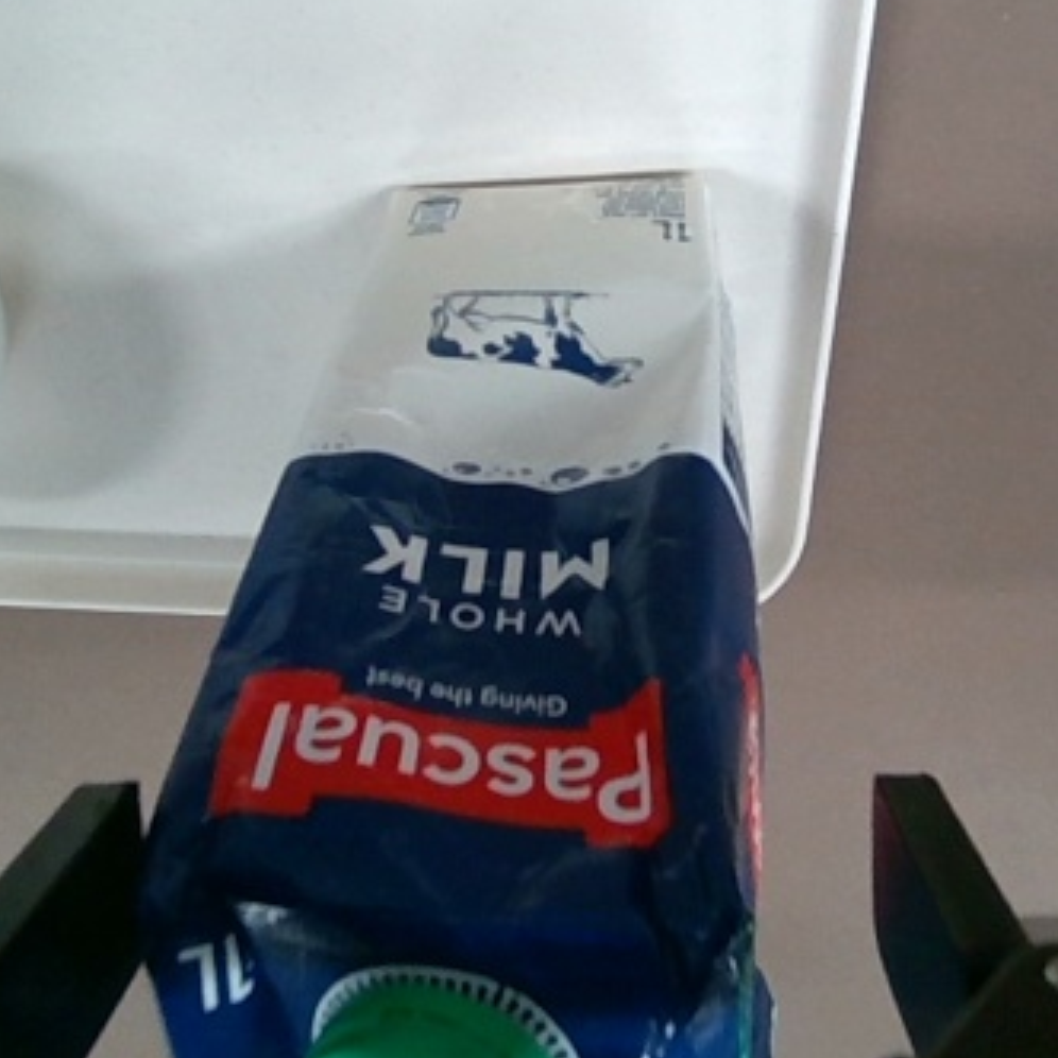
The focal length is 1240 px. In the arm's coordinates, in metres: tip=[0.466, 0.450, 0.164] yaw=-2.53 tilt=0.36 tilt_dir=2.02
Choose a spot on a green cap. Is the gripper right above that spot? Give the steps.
Green cap: at (409, 1043)
Going straight down, the gripper lands at: (577, 296)
Gap right in the picture: about -0.004 m
Gap up in the picture: about 0.013 m, after correcting for the viewing angle (in raw pixels, the point is below the landing spot)
Picture right, in the arm's axes = (cos(yaw), sin(yaw)) = (cos(-2.53), sin(-2.53)) = (-0.819, -0.574)
Picture up, in the arm's axes = (-sin(yaw), cos(yaw)) = (0.574, -0.819)
Move = gap right * picture right + gap up * picture up = -0.004 * (-0.819, -0.574) + 0.013 * (0.574, -0.819) = (0.011, -0.008) m
New position = tip + move = (0.466, 0.450) + (0.011, -0.008) = (0.477, 0.442) m
Distance to move = sqrt(0.011^2 + (-0.008)^2) = 0.014 m
Lined up (within 0.02 m)? 0.014 < 0.02, so yes
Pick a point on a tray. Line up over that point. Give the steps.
Tray: at (170, 1)
Going straight down, the gripper lands at: (577, 296)
Gap right in the picture: about -0.089 m
Gap up in the picture: about 0.073 m
Picture right, in the arm's axes = (cos(yaw), sin(yaw)) = (cos(-2.53), sin(-2.53)) = (-0.819, -0.574)
Picture up, in the arm's axes = (-sin(yaw), cos(yaw)) = (0.574, -0.819)
Move = gap right * picture right + gap up * picture up = -0.089 * (-0.819, -0.574) + 0.073 * (0.574, -0.819) = (0.115, -0.009) m
New position = tip + move = (0.466, 0.450) + (0.115, -0.009) = (0.581, 0.441) m
Distance to move = sqrt(0.115^2 + (-0.009)^2) = 0.115 m
Already lined up (within 0.02 m)? 0.115 >= 0.02, so no
